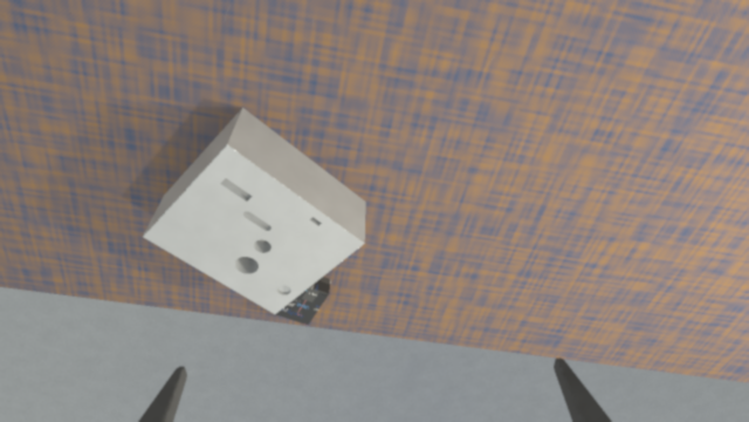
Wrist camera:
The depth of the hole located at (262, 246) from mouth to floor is 0.5 inches.
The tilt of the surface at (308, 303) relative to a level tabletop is 0 deg.
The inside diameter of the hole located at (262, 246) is 0.6 inches.
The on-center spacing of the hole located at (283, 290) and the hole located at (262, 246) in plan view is 2.0 inches.
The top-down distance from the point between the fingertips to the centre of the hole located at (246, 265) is 8.5 inches.
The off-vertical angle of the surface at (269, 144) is 0 deg.
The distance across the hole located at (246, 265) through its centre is 0.8 inches.
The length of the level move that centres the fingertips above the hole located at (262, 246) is 7.5 inches.
